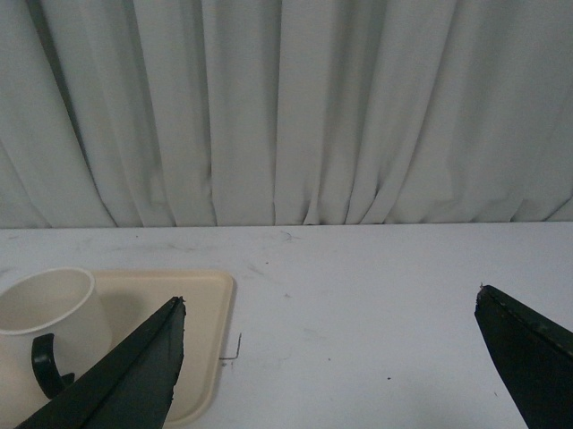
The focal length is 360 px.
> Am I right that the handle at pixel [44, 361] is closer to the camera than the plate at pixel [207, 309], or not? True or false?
True
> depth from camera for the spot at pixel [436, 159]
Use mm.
550 mm
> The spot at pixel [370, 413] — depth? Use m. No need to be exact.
0.34 m
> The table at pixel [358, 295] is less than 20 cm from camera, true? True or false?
False
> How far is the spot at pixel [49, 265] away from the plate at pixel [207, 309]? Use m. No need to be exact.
0.28 m
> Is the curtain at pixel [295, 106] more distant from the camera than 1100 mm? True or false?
False
